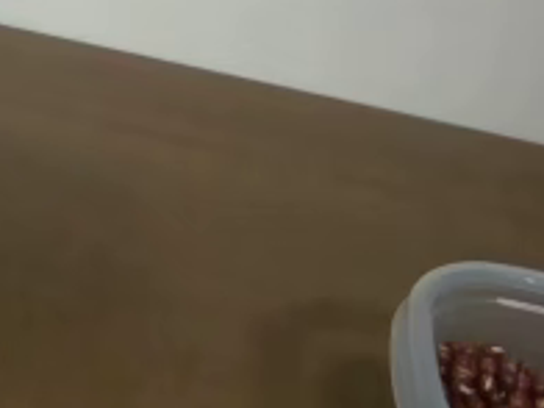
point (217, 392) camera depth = 14 inches
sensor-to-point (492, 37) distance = 24 inches
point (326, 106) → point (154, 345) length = 11 inches
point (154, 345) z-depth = 15 inches
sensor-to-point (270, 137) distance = 22 inches
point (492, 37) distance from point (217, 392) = 14 inches
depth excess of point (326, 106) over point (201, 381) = 10 inches
